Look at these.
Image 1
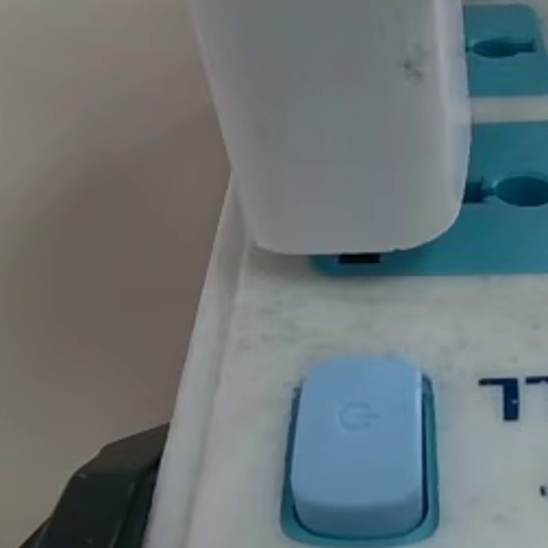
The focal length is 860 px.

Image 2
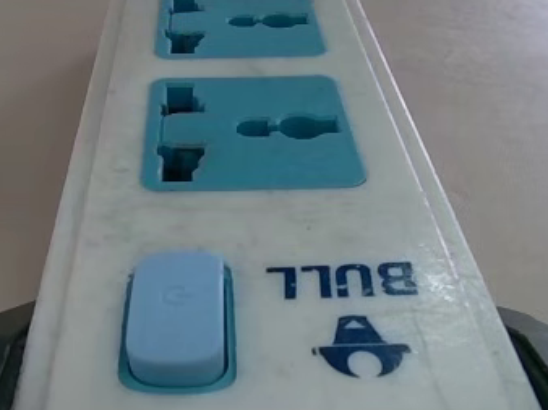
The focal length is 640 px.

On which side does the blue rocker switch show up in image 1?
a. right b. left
a
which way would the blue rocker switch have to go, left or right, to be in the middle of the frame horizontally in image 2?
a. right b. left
a
